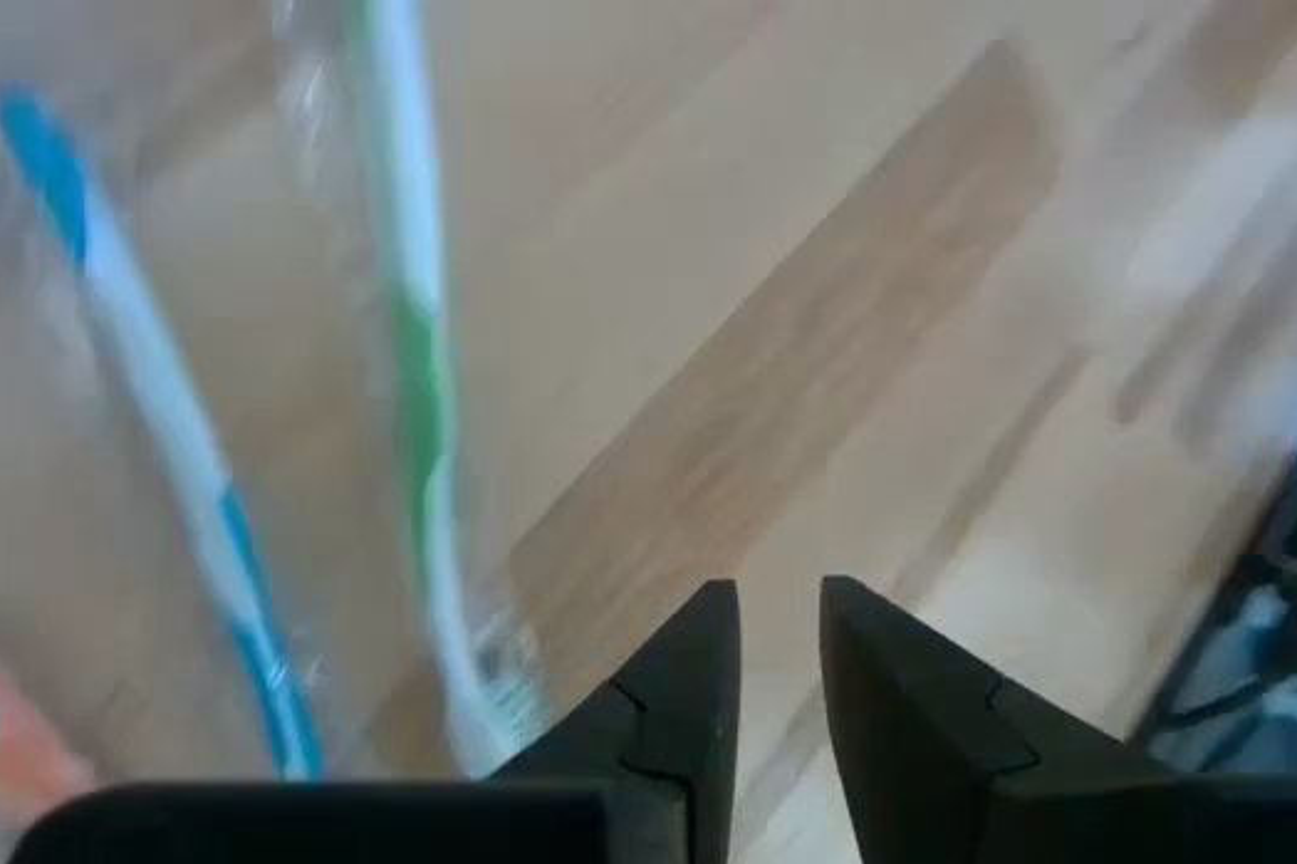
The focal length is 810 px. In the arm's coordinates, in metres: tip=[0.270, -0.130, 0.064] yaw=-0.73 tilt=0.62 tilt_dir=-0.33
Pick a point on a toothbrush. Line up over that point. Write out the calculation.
Toothbrush: pixel (90, 226)
Where the gripper would land: (574, 511)
Gap right in the image ≈ -0.078 m
Gap up in the image ≈ 0.052 m
Image right, in the arm's axes = (cos(yaw), sin(yaw)) = (cos(-0.73), sin(-0.73)) = (0.745, -0.667)
Image up, in the arm's axes = (-sin(yaw), cos(yaw)) = (0.667, 0.745)
Move = gap right × image right + gap up × image up = -0.078 × (0.745, -0.667) + 0.052 × (0.667, 0.745) = (-0.023, 0.091) m
New position = tip + move = (0.270, -0.130) + (-0.023, 0.091) = (0.247, -0.039) m
Length of the move = √((-0.023)² + 0.091²) = 0.094 m
Lined up to begin with (within 0.02 m)? 0.094 ≥ 0.02, so no
